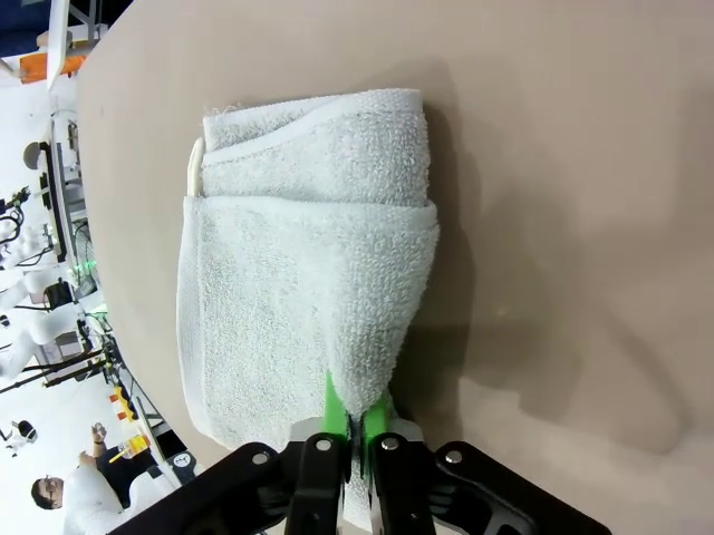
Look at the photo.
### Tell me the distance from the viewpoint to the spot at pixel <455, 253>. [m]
0.132 meters from the camera.

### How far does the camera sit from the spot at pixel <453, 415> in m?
Looks like 0.152 meters.

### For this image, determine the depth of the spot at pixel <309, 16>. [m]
The depth is 0.143 meters.

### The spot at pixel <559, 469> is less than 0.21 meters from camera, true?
yep

